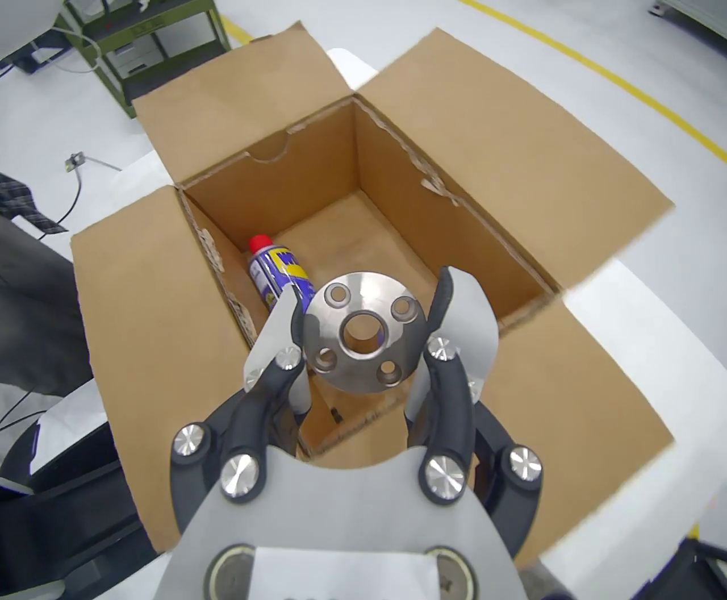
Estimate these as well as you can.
<question>Estimate depth: the open cardboard box at x=398, y=171. A rough figure will do. Say it as you would aloud.</question>
<answer>Thirty-one centimetres</answer>
<question>Give me the range from the camera to the round steel flange at x=391, y=341. A rough figure will do. Say it as you would aloud.</question>
<answer>Eleven centimetres</answer>
<question>How distant is the open cardboard box at x=398, y=171 from the round steel flange at x=391, y=341? A rough figure will do. Say it as you would aloud.</question>
<answer>Twenty-six centimetres</answer>
<question>How much farther from the viewer is the point at x=189, y=144 than the point at x=512, y=111? A rough figure will do. Say it as you would aloud.</question>
<answer>Four centimetres</answer>
<question>Estimate the distance from the camera to the point at x=608, y=409. A rough figure will do. Say it as you would aloud.</question>
<answer>Seventeen centimetres</answer>
<question>Under 4 centimetres from the camera, the point at x=500, y=452? Answer yes or no.</question>
<answer>No</answer>
